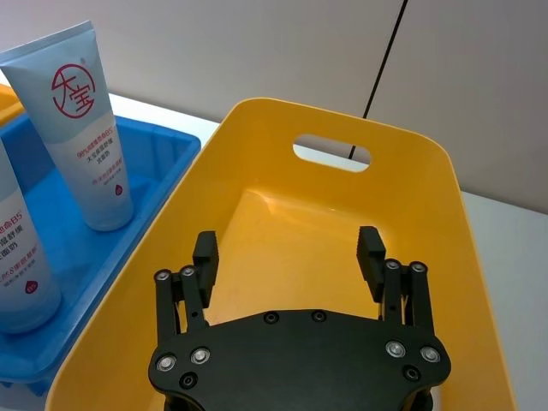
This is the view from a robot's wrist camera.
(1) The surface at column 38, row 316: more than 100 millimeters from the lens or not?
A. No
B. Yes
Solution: B
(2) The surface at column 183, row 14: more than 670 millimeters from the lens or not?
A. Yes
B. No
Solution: B
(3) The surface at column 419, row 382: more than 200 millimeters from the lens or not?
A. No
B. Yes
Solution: A
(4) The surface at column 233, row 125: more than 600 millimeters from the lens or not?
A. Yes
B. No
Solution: B
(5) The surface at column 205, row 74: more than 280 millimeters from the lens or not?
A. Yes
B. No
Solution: A
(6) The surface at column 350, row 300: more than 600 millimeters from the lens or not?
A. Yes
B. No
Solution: B
